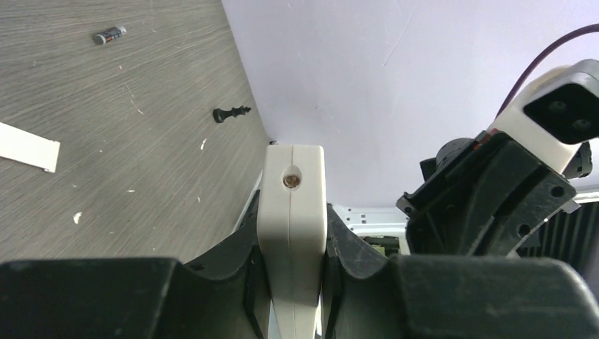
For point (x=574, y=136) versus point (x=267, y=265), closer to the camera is point (x=267, y=265).
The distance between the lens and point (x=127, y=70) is 13.5 inches.
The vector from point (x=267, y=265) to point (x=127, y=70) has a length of 13.5 inches.
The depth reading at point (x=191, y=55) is 19.0 inches.
